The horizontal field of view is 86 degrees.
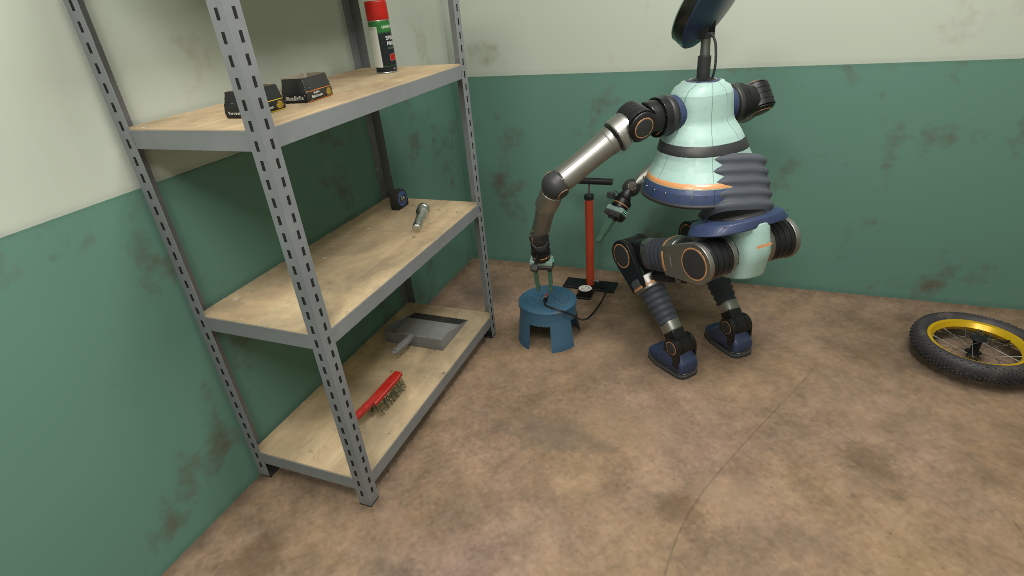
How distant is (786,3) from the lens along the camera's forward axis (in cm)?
191.1

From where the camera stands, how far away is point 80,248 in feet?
3.719

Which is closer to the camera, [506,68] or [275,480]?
[275,480]

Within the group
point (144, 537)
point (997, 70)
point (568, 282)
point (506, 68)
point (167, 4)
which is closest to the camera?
point (167, 4)

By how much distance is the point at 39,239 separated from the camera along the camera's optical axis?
1.064 meters

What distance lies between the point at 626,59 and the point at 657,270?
0.914 metres

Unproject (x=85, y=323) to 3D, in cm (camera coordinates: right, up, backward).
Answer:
(-89.8, -7.5, -115.8)

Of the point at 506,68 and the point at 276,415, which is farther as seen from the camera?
the point at 506,68

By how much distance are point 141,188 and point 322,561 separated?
990mm

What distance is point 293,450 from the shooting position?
5.251 feet

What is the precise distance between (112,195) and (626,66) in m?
1.797

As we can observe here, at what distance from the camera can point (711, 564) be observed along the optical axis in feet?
4.246

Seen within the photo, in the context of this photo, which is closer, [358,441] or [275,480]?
[358,441]

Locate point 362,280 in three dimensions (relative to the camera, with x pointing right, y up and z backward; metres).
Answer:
(-0.406, 0.020, -1.492)

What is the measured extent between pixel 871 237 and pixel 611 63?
1235 mm

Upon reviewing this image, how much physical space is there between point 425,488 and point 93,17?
4.422 feet

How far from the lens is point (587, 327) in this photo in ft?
7.312

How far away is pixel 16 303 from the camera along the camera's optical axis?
1.040 metres

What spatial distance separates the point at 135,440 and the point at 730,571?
142.0 cm

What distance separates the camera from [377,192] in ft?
6.761

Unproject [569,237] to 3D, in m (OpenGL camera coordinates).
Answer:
(0.277, 0.243, -2.645)

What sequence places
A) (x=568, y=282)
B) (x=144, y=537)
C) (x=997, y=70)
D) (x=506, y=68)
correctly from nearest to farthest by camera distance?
(x=144, y=537) < (x=997, y=70) < (x=506, y=68) < (x=568, y=282)

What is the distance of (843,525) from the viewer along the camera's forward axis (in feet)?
4.447
